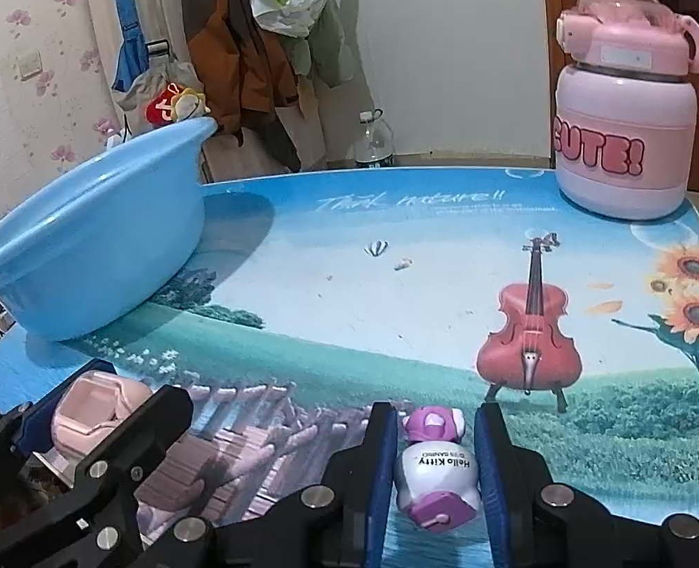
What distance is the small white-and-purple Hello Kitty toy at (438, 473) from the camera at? Roughly 9.6 centimeters
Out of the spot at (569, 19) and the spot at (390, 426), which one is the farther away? The spot at (569, 19)
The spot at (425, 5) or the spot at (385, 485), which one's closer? The spot at (385, 485)
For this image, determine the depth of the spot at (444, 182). Roughly 34.6 centimeters
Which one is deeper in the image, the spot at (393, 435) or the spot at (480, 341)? The spot at (480, 341)
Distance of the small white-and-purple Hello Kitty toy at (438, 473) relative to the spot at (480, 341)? Roughly 10.0 centimeters
